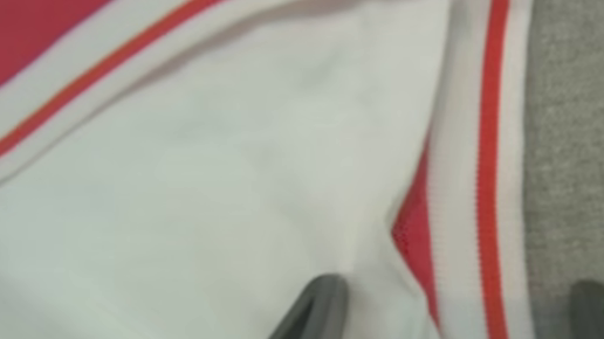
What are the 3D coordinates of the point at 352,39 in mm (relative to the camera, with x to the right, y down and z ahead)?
(9, -23, 107)

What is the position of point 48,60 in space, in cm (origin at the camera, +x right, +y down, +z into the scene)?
(-4.7, -2.0, 12.9)

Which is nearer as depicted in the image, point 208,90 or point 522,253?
point 522,253

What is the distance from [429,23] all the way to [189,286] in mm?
64

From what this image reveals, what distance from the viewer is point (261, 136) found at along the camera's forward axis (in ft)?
0.371

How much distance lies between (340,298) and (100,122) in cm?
6.0

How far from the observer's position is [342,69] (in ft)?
0.354

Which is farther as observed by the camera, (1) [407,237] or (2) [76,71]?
(2) [76,71]

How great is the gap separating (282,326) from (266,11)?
0.182 feet

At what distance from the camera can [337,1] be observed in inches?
4.26

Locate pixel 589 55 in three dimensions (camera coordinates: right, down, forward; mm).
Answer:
(51, -22, 99)

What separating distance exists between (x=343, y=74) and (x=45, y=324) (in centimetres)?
7.4

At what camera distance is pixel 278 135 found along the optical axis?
0.112m

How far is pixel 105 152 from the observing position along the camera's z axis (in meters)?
0.124

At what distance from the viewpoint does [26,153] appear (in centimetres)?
13.0

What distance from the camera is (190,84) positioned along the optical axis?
118mm

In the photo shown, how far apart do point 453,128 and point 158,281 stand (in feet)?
0.202

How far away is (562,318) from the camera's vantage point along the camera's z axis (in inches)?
3.43

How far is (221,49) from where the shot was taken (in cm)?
11.6

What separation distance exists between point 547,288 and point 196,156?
69 mm

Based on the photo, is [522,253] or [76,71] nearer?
[522,253]
